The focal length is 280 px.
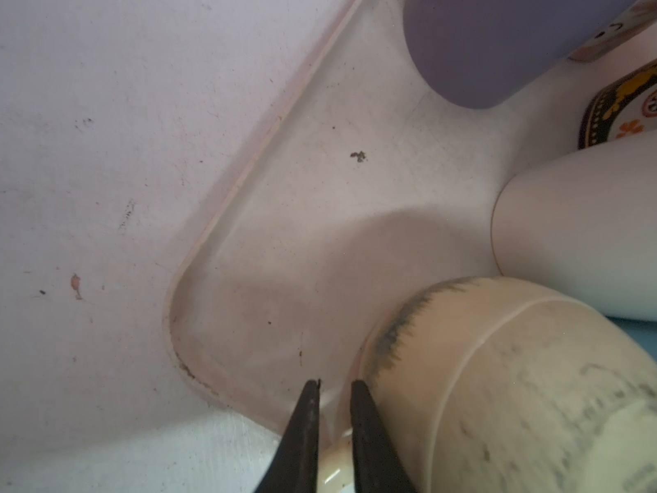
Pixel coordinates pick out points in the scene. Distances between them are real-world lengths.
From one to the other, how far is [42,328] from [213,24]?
0.154m

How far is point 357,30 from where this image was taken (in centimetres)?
15.0

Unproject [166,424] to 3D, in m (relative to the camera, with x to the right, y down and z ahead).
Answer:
(-0.075, 0.077, 0.130)

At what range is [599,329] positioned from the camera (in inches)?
3.03

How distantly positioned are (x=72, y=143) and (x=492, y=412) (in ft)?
0.615

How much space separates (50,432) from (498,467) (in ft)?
0.562

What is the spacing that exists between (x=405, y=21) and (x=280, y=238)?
13.3 cm

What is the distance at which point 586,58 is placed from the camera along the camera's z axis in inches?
6.93

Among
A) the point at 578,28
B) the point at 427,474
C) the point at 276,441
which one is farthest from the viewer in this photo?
the point at 276,441

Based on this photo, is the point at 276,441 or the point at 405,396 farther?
the point at 276,441

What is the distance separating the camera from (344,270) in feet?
0.473

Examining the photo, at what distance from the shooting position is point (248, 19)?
0.143 metres

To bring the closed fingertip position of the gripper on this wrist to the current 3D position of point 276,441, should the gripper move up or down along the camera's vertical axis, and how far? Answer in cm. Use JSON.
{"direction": "down", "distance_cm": 4.1}

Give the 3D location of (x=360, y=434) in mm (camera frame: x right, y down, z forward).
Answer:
(8, 45, 71)

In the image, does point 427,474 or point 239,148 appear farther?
point 239,148

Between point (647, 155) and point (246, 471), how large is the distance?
214 millimetres

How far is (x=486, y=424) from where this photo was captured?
6.8 cm

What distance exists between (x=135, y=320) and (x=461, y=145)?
0.191 meters

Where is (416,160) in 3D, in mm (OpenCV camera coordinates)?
(50, -45, 154)

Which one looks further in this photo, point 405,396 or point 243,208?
point 243,208

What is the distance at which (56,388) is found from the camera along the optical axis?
0.123m

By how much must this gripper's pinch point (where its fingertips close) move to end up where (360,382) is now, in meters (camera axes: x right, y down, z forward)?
(0.009, -0.008, -0.004)

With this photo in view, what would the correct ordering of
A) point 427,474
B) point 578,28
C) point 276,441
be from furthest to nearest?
point 276,441
point 578,28
point 427,474

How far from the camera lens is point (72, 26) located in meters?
0.130

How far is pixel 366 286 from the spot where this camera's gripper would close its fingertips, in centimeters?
6.2

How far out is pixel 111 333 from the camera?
0.418 feet

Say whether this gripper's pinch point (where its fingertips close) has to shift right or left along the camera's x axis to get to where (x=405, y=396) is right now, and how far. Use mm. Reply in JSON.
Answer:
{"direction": "right", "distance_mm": 22}
